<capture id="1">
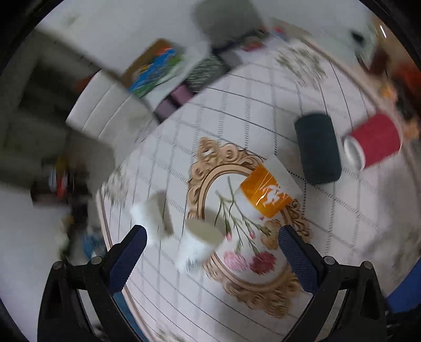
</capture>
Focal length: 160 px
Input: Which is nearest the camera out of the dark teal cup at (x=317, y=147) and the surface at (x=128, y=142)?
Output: The dark teal cup at (x=317, y=147).
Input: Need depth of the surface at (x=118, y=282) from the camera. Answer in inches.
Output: 2.5 in.
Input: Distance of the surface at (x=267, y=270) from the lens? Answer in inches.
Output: 9.3 in.
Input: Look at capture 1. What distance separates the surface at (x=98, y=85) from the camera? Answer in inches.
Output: 25.2 in.
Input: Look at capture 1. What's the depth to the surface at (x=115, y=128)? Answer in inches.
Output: 35.7 in.
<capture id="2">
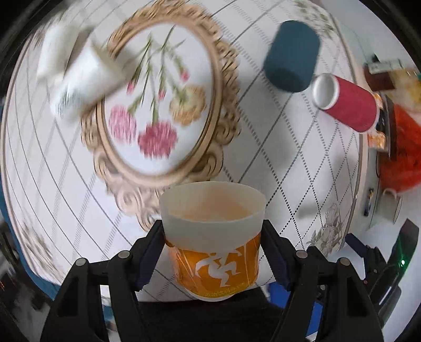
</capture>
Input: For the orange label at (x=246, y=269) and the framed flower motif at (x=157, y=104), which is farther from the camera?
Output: The framed flower motif.
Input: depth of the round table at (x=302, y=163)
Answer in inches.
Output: 7.9 in.
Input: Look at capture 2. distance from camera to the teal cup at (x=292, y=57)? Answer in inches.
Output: 5.2 in.
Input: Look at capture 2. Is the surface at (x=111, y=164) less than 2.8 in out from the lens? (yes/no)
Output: No.
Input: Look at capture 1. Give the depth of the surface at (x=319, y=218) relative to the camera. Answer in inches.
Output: 8.6 in.
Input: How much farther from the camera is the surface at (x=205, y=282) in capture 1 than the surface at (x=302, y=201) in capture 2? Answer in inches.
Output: 2.4 in.
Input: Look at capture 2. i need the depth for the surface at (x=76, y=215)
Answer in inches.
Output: 6.5 in.
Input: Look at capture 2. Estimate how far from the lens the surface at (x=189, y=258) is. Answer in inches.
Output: 3.3 in.
